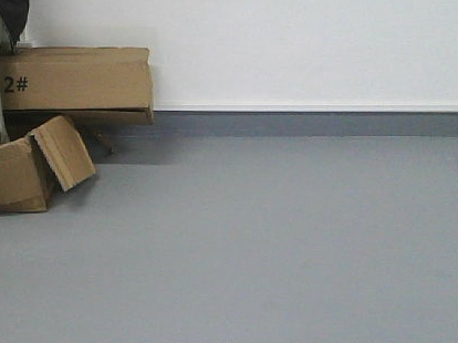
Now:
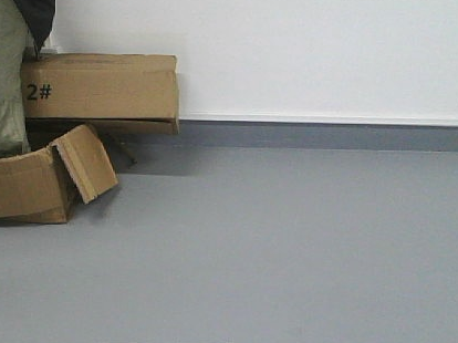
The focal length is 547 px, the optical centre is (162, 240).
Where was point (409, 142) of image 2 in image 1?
[373, 128]
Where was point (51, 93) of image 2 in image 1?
[27, 85]
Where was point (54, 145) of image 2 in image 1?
[32, 135]
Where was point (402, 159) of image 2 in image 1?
[366, 145]
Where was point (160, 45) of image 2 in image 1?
[133, 38]
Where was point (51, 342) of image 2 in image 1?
[34, 322]
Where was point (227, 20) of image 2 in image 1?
[196, 13]
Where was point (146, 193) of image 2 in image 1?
[123, 181]
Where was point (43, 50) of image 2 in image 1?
[19, 44]
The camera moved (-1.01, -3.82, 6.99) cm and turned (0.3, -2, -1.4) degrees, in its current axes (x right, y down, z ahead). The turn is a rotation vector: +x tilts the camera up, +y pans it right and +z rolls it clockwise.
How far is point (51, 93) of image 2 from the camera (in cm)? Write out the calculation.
Same point in image 1: (27, 85)
Lens distortion: small
With the camera's turn undone = (27, 85) rotated by (-0.3, 2, 1.4) degrees = (51, 86)
Shift in y = 86 - 93 = -7 px, too small to triangulate
Depth: about 176.4 cm
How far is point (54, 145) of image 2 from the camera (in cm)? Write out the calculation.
Same point in image 1: (32, 135)
Lens distortion: small
With the camera's turn undone = (32, 135) rotated by (-0.3, 2, 1.4) degrees = (55, 136)
Shift in y = 136 - 145 = -9 px, too small to triangulate
Depth: about 162.1 cm
